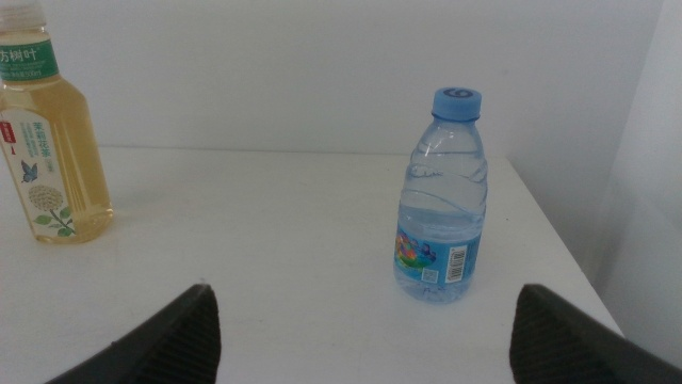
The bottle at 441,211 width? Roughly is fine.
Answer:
6 centimeters
